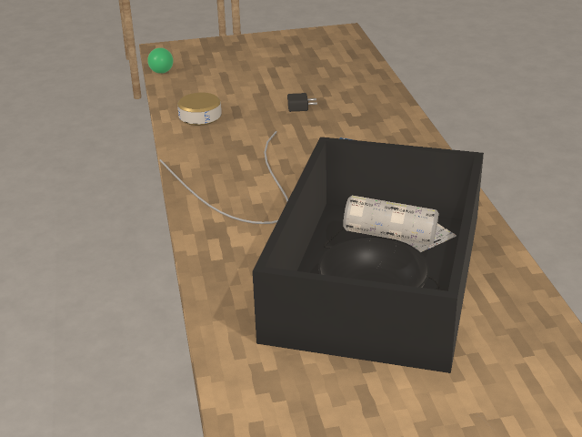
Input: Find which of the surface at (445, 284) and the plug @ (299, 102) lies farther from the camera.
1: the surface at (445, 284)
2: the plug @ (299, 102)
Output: 2
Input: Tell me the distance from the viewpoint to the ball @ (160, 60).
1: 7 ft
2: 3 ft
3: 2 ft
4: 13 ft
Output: 1
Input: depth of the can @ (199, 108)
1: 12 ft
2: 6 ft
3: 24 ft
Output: 2
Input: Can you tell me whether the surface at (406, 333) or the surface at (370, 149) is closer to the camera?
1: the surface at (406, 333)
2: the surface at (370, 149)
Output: 1
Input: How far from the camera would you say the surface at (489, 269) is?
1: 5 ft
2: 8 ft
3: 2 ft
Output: 1
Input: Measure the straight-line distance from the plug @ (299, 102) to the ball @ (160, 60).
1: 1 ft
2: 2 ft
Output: 1
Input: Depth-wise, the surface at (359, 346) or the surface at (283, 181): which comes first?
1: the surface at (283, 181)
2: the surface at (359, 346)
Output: 2
